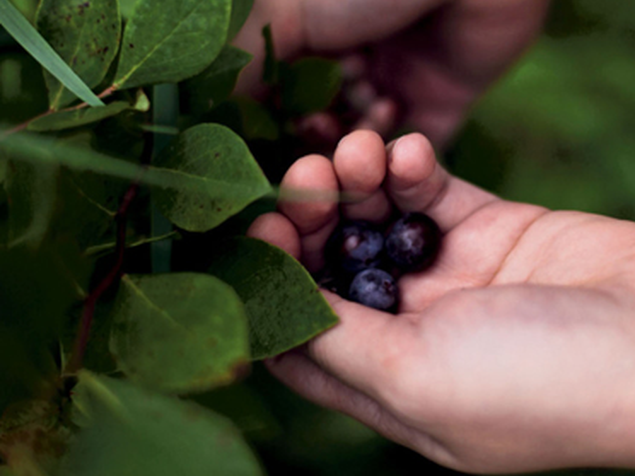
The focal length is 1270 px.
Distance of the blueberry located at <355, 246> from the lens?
About 29.9 centimetres.
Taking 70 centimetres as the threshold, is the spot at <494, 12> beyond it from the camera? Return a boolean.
False
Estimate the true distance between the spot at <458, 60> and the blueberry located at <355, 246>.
Estimated: 9.8 centimetres.
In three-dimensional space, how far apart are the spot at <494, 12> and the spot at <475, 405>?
The distance is about 15.4 centimetres.
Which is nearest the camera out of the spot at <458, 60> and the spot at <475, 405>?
The nearer one is the spot at <475, 405>.
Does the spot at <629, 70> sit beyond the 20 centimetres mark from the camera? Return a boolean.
True
